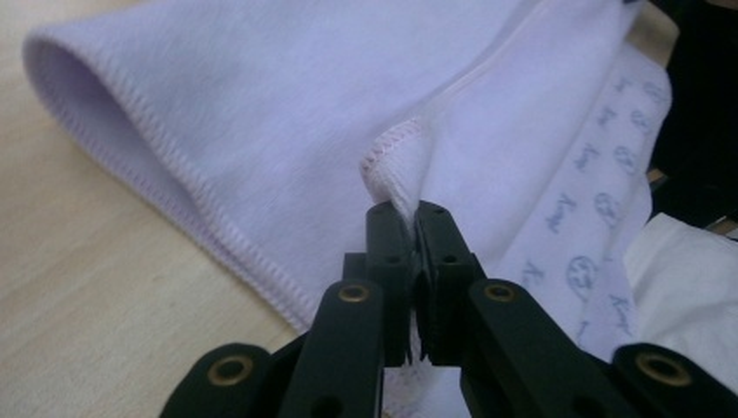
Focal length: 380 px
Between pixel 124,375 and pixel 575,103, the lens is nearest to pixel 124,375.
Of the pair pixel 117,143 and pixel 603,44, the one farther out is pixel 603,44.
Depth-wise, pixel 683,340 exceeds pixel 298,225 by 9.0 centimetres.
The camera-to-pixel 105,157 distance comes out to 11.7 centimetres.
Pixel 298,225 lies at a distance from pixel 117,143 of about 5.9 centimetres.
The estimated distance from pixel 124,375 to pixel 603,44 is 29.2 centimetres.
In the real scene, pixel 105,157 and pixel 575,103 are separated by 21.9 centimetres, point to point.
